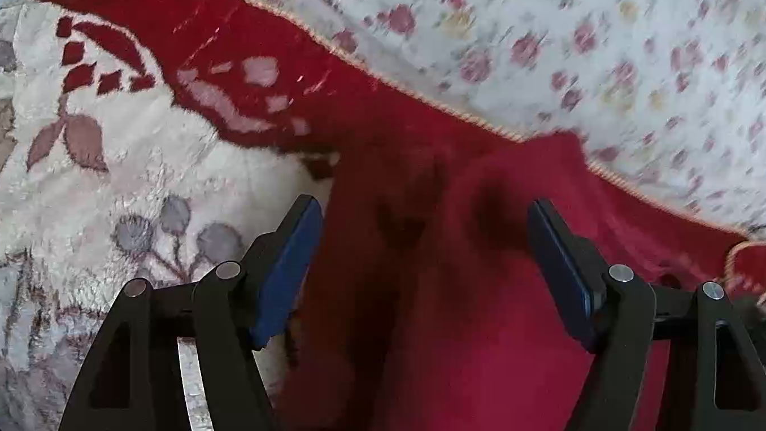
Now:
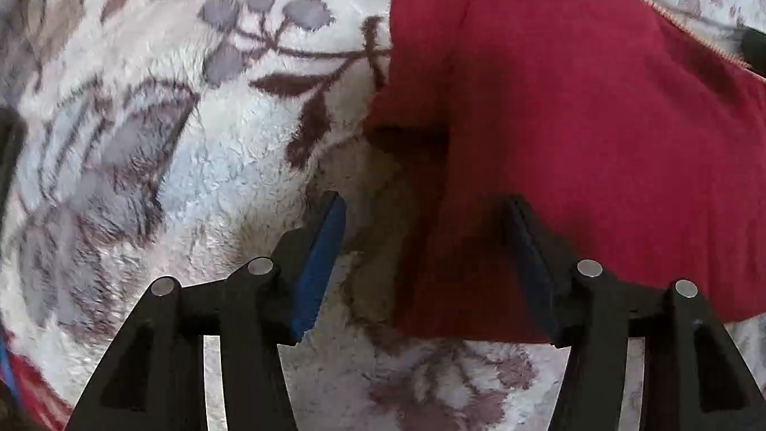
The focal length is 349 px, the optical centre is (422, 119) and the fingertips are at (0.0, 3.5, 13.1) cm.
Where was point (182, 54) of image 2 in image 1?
[101, 284]
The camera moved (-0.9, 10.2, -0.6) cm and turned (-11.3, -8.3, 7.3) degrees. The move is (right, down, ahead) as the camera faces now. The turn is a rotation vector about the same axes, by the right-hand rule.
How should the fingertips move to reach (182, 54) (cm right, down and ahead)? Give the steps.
In image 1: (101, 284)
Lens distortion: too large to triangulate
Estimated depth ≈ 13.6 cm
Right of the camera ≈ -11.5 cm
Down from the camera ≈ -3.1 cm
Offset = (right, down, depth) − fingertips = (-11.5, -3.1, 13.6) − (0.0, 3.5, 13.1) = (-11.5, -6.6, 0.5) cm
Between the fingers? no
